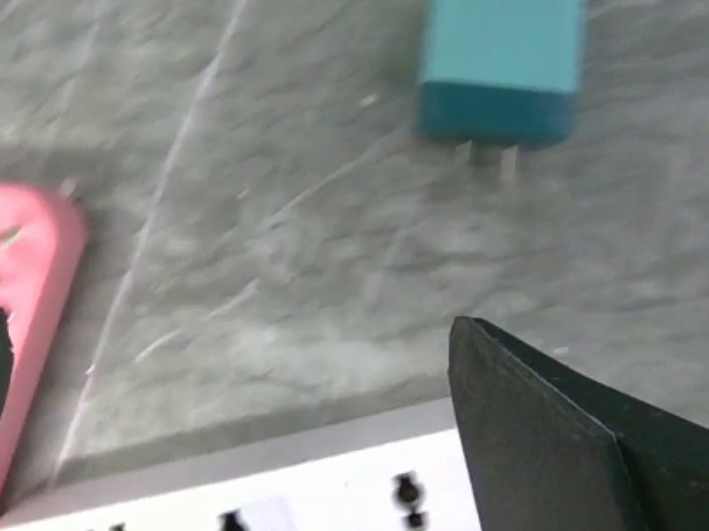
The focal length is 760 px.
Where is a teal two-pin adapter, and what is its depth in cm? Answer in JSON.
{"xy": [505, 23], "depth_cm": 20.5}
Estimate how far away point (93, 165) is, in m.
0.24
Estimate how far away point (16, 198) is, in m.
0.21
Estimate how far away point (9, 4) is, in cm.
24.5
